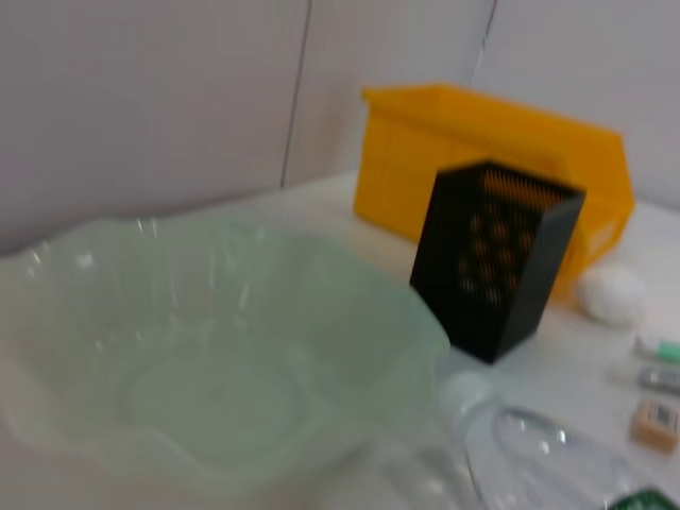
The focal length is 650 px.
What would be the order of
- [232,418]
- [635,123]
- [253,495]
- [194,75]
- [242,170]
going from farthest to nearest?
[635,123] > [242,170] > [194,75] > [232,418] > [253,495]

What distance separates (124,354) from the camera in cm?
35.3

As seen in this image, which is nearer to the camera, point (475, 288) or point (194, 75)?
point (475, 288)

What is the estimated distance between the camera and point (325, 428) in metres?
0.325

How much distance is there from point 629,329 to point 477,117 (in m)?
0.253

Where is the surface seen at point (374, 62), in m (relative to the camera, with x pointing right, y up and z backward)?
(0.045, 0.211, -0.698)

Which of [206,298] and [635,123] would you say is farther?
[635,123]

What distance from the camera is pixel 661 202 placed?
32.68 inches

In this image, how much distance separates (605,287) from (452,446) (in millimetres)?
210

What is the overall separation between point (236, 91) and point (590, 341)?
341 millimetres

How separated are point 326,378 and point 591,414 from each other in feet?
0.509

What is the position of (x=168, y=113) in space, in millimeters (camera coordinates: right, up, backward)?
(-126, 111, -499)

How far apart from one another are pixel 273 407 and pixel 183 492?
0.069m

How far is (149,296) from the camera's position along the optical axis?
14.90 inches

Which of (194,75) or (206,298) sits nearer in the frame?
(206,298)

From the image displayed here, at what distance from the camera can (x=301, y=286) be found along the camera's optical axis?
39.7 centimetres

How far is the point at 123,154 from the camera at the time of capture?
18.91 inches

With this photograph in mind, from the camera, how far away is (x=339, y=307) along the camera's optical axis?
386mm

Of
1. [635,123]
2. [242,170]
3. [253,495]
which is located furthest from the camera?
[635,123]

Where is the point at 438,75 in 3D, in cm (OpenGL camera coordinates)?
(13.5, 23.4, -83.4)

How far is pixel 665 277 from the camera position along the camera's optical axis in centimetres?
60.0

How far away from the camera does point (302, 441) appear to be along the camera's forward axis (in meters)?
0.316
